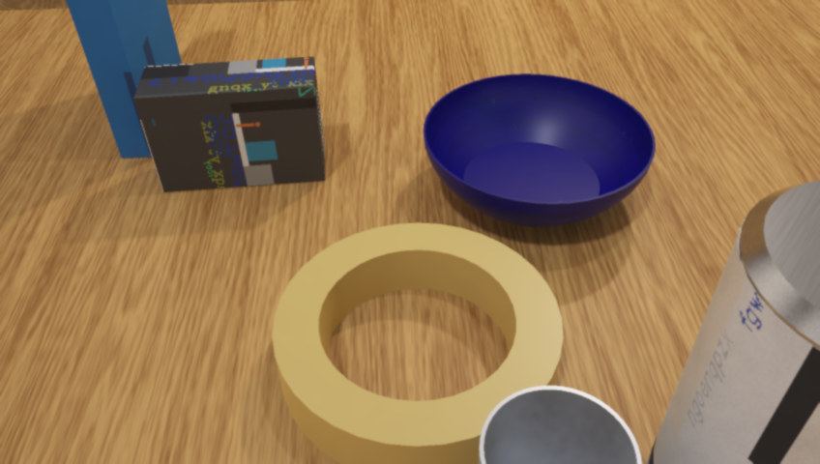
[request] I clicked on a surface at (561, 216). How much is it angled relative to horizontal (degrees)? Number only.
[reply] 67
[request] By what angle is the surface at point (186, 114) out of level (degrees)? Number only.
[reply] 90
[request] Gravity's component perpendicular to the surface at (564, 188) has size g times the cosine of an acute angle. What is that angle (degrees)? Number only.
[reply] 0
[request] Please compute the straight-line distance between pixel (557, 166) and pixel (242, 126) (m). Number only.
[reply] 0.16
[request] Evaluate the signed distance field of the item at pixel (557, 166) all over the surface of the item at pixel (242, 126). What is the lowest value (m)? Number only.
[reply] 0.05
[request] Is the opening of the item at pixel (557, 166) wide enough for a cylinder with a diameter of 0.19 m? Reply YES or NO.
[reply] NO.
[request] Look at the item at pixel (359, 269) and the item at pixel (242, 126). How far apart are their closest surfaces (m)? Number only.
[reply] 0.07
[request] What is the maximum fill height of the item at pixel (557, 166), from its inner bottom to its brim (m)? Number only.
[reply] 0.03
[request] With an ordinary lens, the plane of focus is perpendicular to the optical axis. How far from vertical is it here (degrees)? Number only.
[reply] 42
